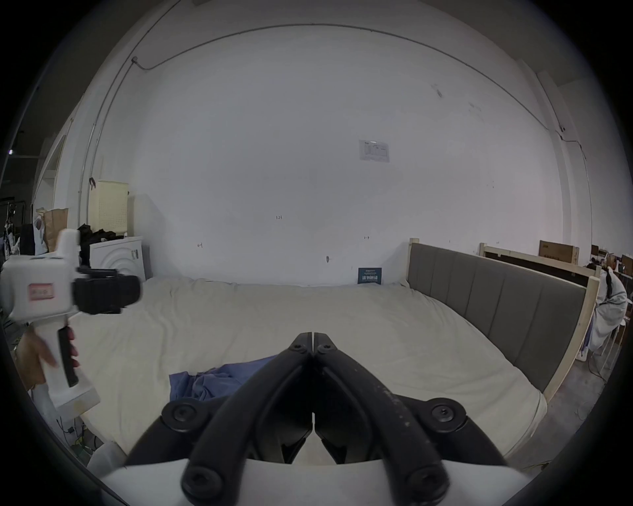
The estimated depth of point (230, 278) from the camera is 1.29 meters.
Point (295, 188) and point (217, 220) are 0.62 meters apart.
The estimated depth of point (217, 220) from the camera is 1.24 meters.
